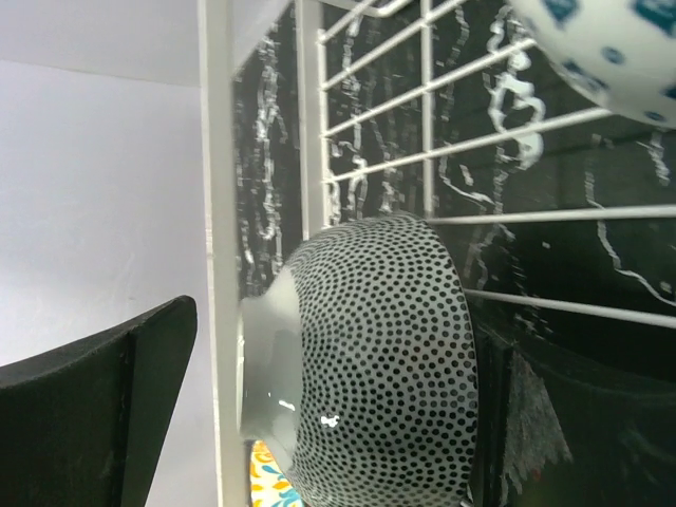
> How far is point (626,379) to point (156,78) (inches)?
27.1
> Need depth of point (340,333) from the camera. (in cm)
11.4
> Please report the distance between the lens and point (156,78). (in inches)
24.0
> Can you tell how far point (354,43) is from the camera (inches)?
11.3
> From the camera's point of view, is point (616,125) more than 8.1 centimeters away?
yes
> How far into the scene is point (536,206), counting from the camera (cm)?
17.1
